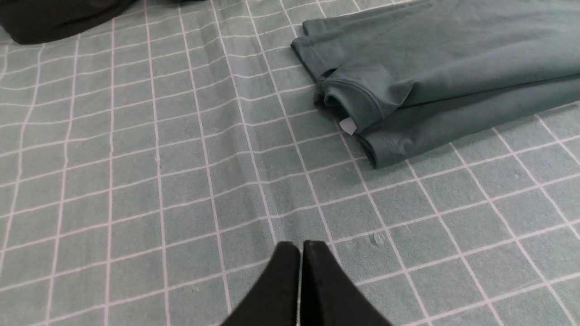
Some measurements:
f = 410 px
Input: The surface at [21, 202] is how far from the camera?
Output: approx. 40.2 centimeters
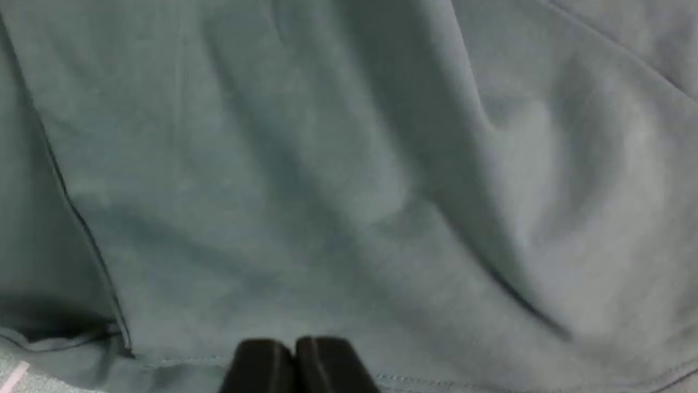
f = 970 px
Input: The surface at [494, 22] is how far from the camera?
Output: approx. 31.2 centimeters
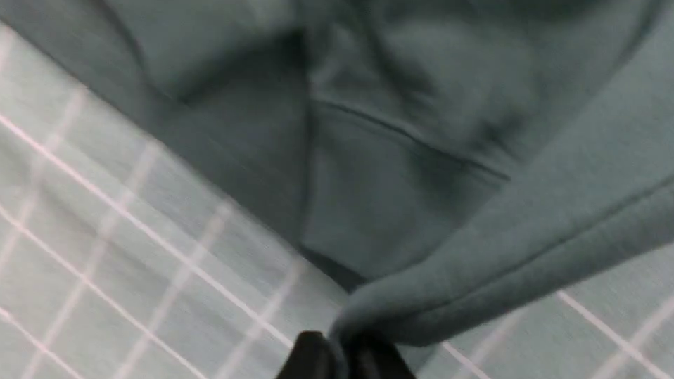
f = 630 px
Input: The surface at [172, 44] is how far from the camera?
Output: approx. 26.3 centimeters
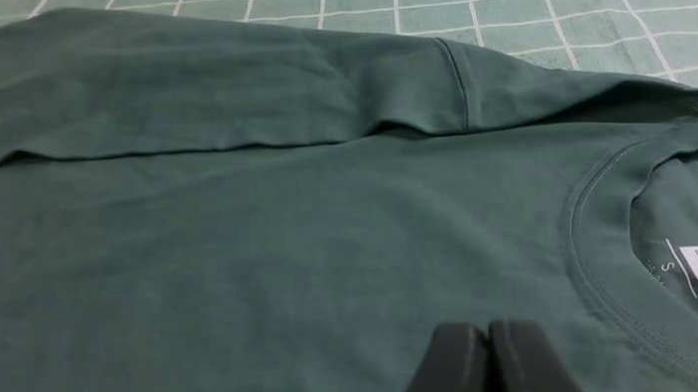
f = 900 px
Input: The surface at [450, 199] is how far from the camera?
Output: approx. 39.8 centimeters
